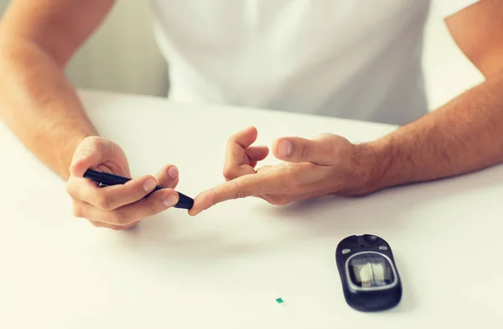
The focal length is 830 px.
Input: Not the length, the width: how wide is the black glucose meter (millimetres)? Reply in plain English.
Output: roughly 50 millimeters
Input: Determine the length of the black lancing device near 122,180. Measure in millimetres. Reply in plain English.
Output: Looks like 107 millimeters.
